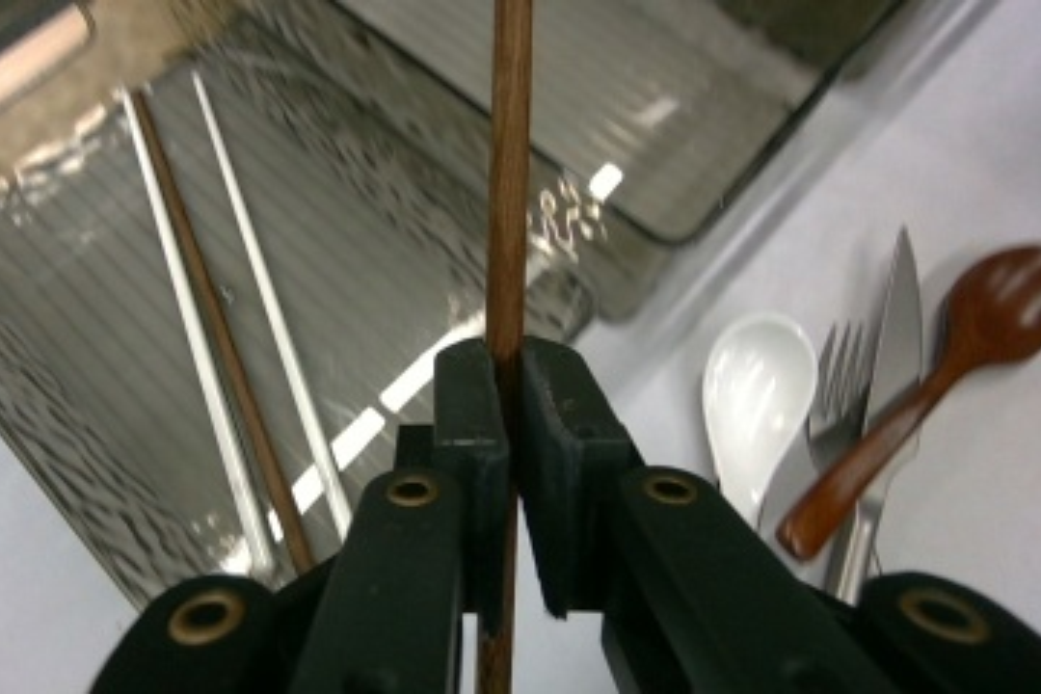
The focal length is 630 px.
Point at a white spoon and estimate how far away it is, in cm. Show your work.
Location: (759, 380)
Opposite edges: (703, 397), (800, 433)
Size in the image = sqrt((800 - 703)^2 + (433 - 397)^2) = 103 px
True size: about 4.0 cm
Distance from the camera = focal length * true size / size in the image = 630 * 4.0 / 103 = 24.5 cm
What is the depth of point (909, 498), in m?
0.244
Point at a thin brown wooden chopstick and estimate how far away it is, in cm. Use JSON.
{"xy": [189, 247], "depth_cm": 28.1}
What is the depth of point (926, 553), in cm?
23.7
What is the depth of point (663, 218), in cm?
28.4
